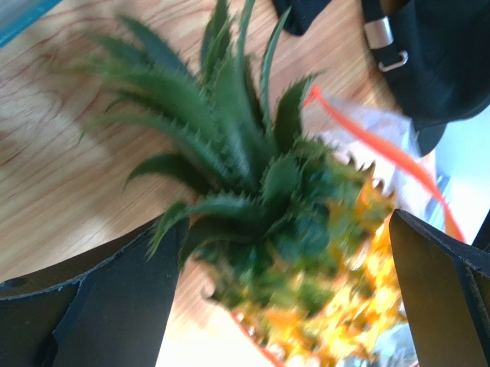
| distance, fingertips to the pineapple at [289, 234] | 0.020 meters |
